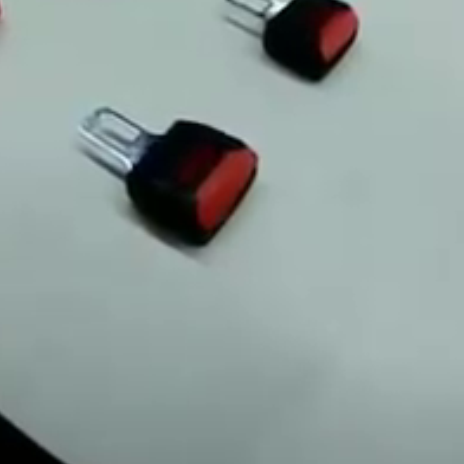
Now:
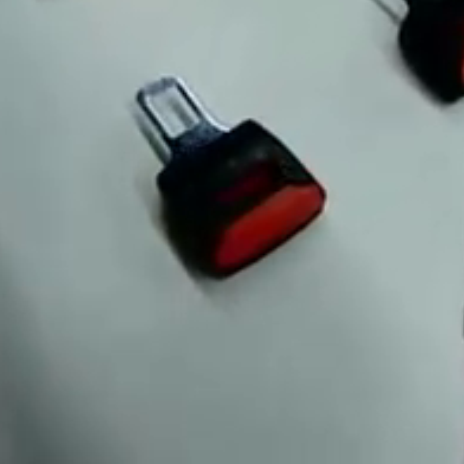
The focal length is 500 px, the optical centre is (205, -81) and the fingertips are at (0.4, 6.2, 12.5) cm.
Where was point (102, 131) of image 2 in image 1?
[57, 162]
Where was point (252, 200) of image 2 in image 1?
[204, 172]
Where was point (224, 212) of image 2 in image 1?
[186, 187]
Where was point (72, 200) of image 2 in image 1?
[52, 220]
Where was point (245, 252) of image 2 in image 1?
[217, 212]
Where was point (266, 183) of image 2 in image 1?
[212, 156]
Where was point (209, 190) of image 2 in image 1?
[172, 173]
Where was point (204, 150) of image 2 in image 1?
[157, 146]
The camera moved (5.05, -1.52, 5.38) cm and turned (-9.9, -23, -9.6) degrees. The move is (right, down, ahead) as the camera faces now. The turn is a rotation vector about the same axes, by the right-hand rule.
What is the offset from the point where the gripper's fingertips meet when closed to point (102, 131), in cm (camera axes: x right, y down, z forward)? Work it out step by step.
Same point in image 1: (57, 162)
Lens distortion: too large to triangulate
Depth ≈ 20.3 cm
Right of the camera ≈ -4.5 cm
Down from the camera ≈ 9.3 cm
Offset = (right, down, depth) - fingertips = (-4.5, 9.3, 20.3) - (0.4, 6.2, 12.5) = (-4.9, 3.1, 7.8) cm
Would closing now pinch that exact spot? no
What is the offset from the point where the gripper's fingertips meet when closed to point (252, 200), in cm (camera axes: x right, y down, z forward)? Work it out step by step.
Same point in image 1: (204, 172)
Lens distortion: too large to triangulate
Depth ≈ 15.0 cm
Right of the camera ≈ 1.6 cm
Down from the camera ≈ 9.5 cm
Offset = (right, down, depth) - fingertips = (1.6, 9.5, 15.0) - (0.4, 6.2, 12.5) = (1.2, 3.3, 2.5) cm
Would closing now pinch that exact spot? no
